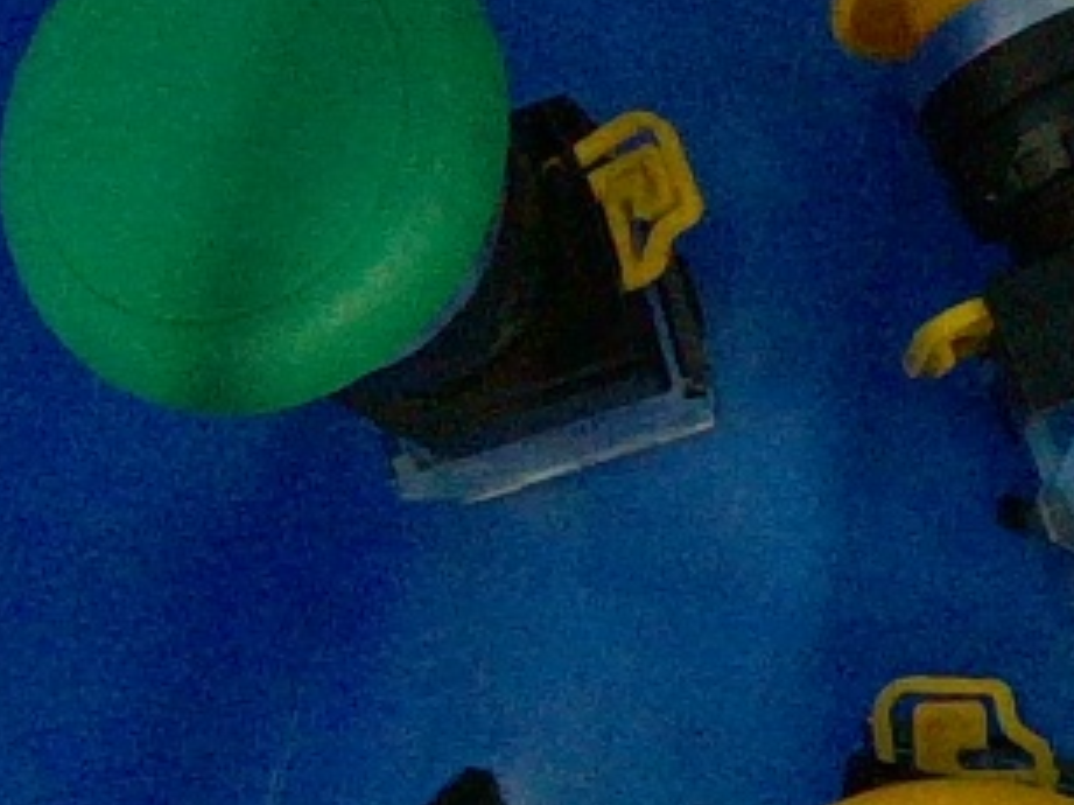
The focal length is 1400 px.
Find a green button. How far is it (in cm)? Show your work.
Position in the image: (250, 155)
Edges: (1, 148), (505, 148)
Size in pixels = 505 - 1 = 504 px
Physical size ~ 3.6 cm
Distance from the camera = focal length * physical size / size in pixels = 1400 * 3.6 / 504 = 10.0 cm
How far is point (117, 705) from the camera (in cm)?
16.8
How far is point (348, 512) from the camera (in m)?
0.168
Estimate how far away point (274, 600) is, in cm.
16.7
